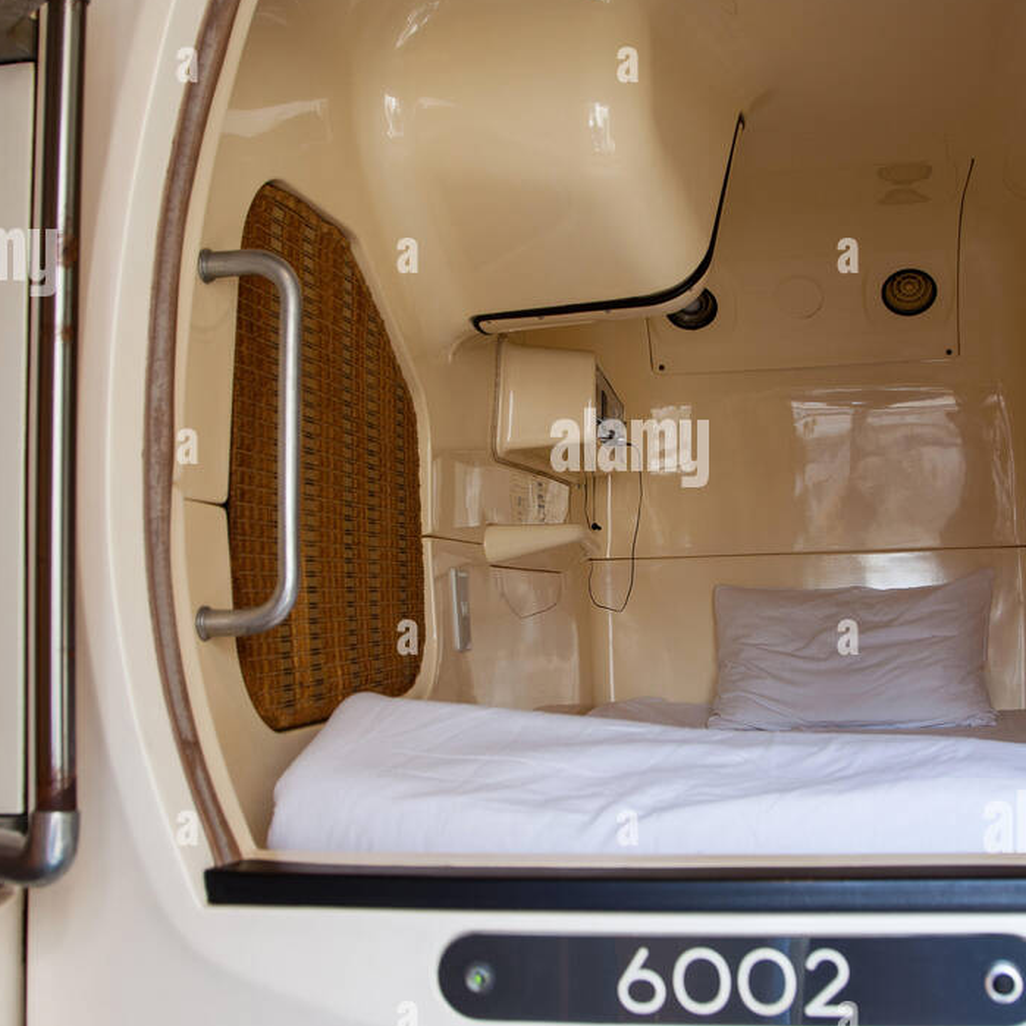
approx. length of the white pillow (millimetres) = 530
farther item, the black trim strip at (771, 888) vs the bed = bed
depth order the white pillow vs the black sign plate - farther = white pillow
